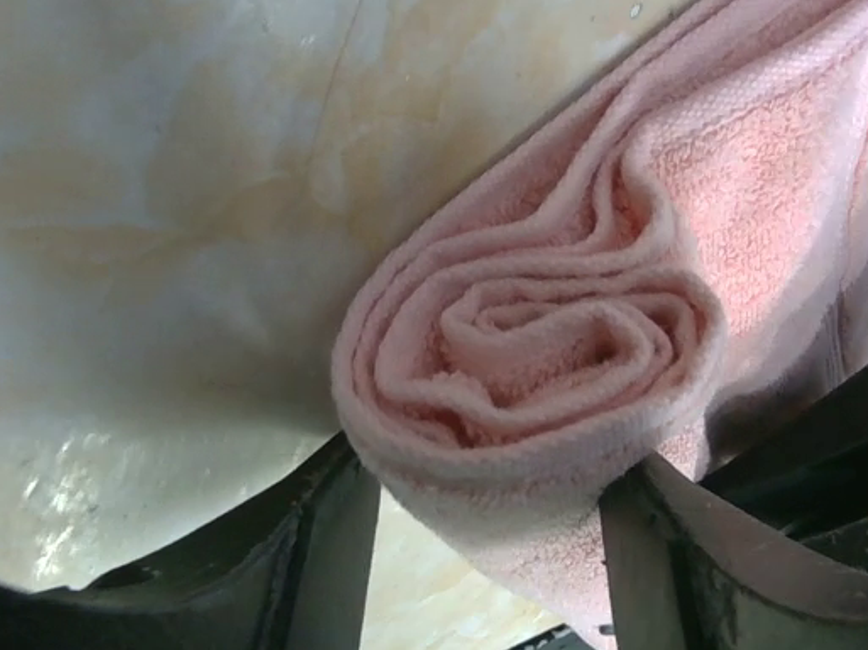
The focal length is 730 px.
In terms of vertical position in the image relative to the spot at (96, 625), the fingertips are further up.
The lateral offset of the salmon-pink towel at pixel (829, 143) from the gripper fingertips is 7.3 centimeters to the right.
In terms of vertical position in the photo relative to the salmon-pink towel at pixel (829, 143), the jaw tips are further down.
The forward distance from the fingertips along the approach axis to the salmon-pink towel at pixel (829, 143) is 5.0 centimeters.
